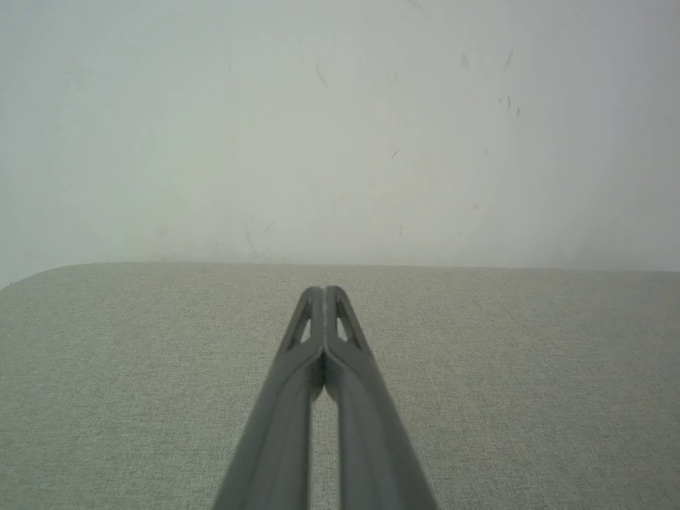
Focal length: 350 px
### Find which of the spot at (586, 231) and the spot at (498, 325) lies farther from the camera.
The spot at (586, 231)

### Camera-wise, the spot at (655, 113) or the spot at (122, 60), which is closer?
The spot at (122, 60)

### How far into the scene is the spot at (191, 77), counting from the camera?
41.1 centimeters

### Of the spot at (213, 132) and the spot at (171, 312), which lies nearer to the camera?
The spot at (171, 312)

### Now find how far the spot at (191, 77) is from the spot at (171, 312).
28.1 centimeters

